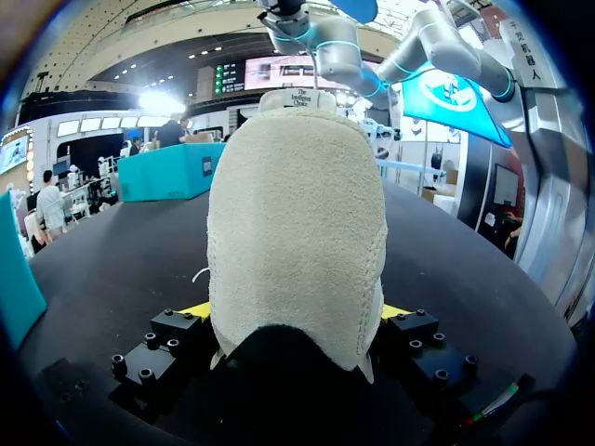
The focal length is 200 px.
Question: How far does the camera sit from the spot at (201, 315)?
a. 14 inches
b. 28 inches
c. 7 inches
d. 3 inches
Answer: d. 3 inches

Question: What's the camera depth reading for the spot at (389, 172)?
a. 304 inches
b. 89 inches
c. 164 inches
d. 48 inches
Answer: c. 164 inches

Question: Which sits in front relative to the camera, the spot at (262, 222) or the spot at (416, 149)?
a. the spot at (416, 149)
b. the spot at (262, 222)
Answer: b. the spot at (262, 222)

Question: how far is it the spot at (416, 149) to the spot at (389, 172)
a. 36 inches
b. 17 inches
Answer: a. 36 inches

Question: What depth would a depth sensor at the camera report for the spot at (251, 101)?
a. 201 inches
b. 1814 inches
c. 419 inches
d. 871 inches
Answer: a. 201 inches

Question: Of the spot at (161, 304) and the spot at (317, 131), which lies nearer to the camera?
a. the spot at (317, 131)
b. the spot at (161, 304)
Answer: a. the spot at (317, 131)

